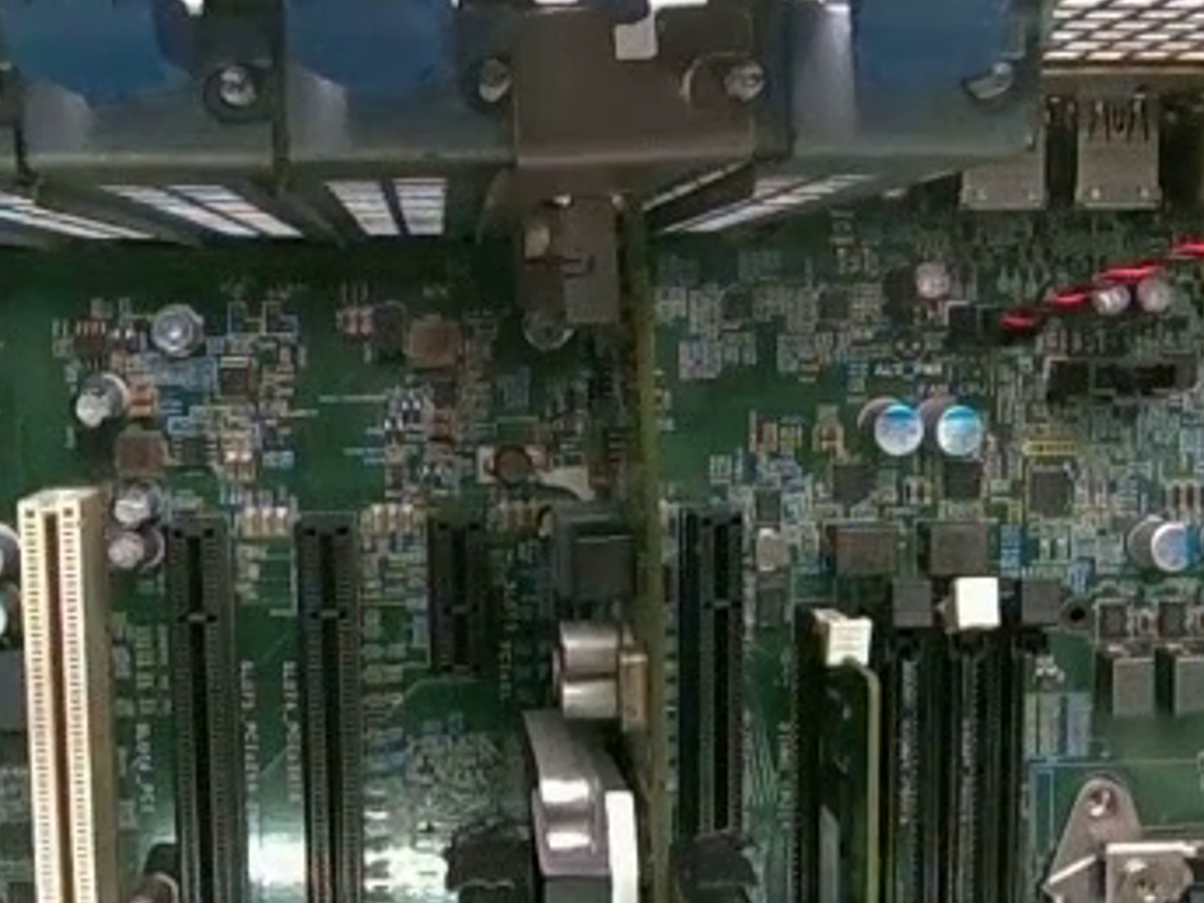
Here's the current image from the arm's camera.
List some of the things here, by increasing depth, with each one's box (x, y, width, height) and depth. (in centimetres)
- cylindrical capacitor: [74, 371, 56, 59]; 21.3 cm
- black RAM slot: [676, 508, 70, 328]; 21.8 cm
- black RAM slot: [427, 511, 70, 165]; 21.8 cm
- cylindrical capacitor: [920, 399, 67, 63]; 22.0 cm
- cylindrical capacitor: [1127, 514, 67, 60]; 22.4 cm

